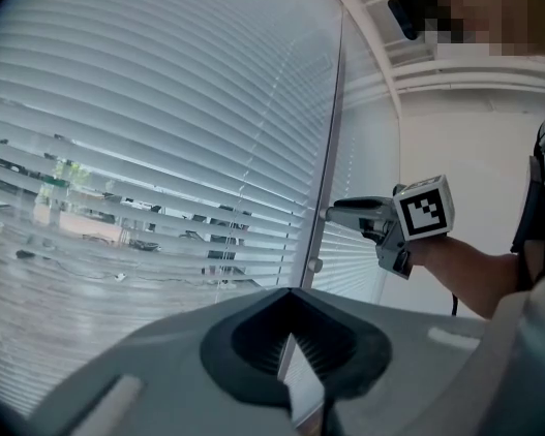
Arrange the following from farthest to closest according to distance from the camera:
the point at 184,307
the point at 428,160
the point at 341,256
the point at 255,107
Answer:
1. the point at 428,160
2. the point at 341,256
3. the point at 255,107
4. the point at 184,307

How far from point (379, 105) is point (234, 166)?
3.179ft

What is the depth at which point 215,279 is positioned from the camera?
0.217 metres

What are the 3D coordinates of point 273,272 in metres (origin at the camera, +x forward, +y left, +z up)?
(0.283, -0.001, -0.101)

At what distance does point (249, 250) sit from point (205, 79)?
0.265 m

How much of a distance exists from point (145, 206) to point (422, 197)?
324mm

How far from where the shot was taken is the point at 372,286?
789 millimetres

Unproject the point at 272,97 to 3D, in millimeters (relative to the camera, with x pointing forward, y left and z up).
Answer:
(236, 4, 216)

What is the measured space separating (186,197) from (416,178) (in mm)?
1531

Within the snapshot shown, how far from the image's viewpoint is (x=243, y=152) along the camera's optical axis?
0.222 m

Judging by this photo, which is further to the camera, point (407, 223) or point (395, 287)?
point (395, 287)

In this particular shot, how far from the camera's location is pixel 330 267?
41.8cm

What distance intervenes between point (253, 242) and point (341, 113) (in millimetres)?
411

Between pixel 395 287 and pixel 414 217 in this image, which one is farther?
pixel 395 287

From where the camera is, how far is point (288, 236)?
0.297 meters

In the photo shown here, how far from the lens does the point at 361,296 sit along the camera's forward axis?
664 mm

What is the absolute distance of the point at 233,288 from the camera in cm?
23.5

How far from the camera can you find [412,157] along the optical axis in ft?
3.259

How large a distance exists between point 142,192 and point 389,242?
330 millimetres

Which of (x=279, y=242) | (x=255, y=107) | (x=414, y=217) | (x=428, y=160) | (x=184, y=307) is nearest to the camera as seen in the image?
(x=414, y=217)

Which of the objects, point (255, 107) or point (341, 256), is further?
point (341, 256)

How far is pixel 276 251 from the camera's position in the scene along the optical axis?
11.16 inches

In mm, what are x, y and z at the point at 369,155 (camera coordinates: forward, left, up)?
(554, -407, 263)
